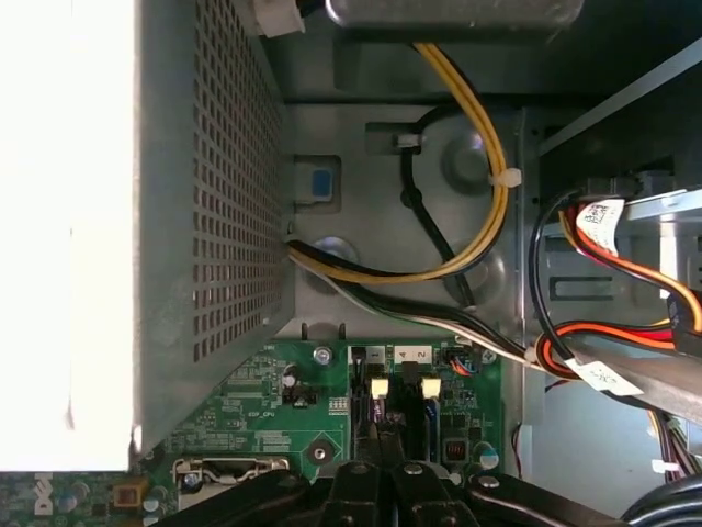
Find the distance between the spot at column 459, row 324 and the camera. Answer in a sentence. The distance from the camera to the spot at column 459, row 324 is 7.3 in.
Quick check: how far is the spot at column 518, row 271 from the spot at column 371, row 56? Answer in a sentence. The spot at column 518, row 271 and the spot at column 371, row 56 sit about 4.5 in from each other.
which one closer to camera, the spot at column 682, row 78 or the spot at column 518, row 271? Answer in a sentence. Depth-wise, of the spot at column 682, row 78 and the spot at column 518, row 271, the nearer is the spot at column 682, row 78.
